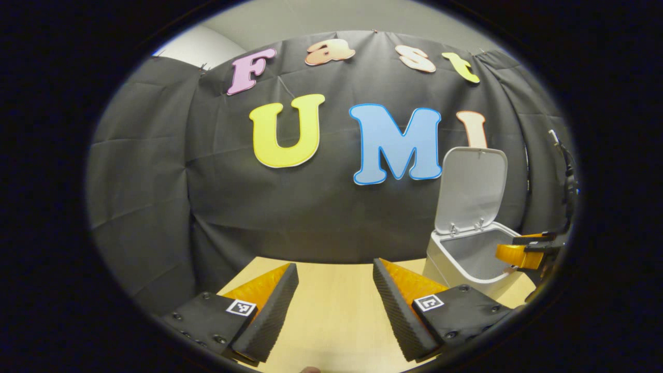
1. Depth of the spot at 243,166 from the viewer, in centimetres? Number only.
66.9
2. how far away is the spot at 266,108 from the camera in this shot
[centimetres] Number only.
62.3
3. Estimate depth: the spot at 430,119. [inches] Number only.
21.8
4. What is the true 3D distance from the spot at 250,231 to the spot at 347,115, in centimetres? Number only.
73.5
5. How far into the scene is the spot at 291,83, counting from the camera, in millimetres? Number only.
604
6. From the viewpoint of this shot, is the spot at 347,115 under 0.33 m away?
No
